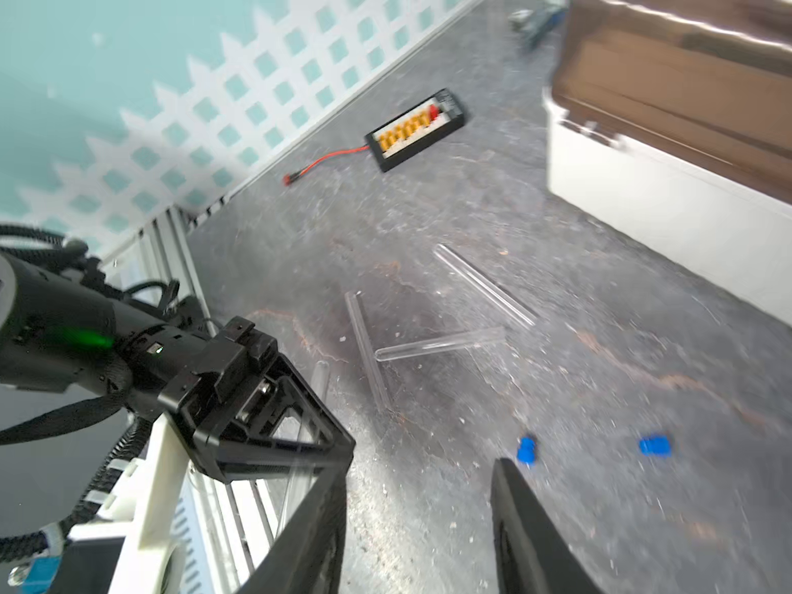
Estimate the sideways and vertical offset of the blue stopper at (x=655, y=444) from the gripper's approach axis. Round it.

Right 21 centimetres, then down 16 centimetres.

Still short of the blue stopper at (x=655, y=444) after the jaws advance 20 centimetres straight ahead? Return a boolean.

False

